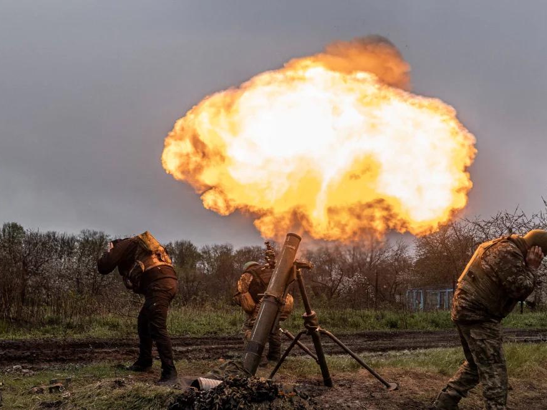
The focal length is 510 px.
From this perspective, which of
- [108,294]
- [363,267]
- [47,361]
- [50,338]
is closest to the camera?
[47,361]

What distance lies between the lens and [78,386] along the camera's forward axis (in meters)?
6.80

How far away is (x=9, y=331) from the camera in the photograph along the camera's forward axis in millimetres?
12840

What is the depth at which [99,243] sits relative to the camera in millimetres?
32802

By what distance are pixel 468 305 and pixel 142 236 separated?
478 cm

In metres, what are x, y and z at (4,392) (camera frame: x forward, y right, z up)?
(6.45, -3.32, -2.31)

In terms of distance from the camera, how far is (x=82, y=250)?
2983 cm

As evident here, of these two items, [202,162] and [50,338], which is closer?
[202,162]

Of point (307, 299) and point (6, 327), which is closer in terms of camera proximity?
point (307, 299)

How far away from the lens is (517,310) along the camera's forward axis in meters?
27.3

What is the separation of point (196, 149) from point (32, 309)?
7370mm

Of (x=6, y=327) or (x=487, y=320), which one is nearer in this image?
(x=487, y=320)

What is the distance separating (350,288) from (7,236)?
1545 centimetres

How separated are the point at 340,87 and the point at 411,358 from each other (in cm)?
559

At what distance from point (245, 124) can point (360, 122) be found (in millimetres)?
2132

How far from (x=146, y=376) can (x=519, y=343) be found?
10.6 metres

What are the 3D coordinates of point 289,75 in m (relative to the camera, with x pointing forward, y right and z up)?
(9.50, 0.30, 2.42)

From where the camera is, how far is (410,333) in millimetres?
16985

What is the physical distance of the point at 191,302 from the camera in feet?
64.5

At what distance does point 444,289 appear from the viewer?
33.0m

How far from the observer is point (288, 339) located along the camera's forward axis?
45.6 feet

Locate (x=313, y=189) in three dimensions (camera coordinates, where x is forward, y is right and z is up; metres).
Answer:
(9.30, 0.74, 0.28)

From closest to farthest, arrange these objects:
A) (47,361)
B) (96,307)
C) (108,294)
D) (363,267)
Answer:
(47,361) < (96,307) < (108,294) < (363,267)
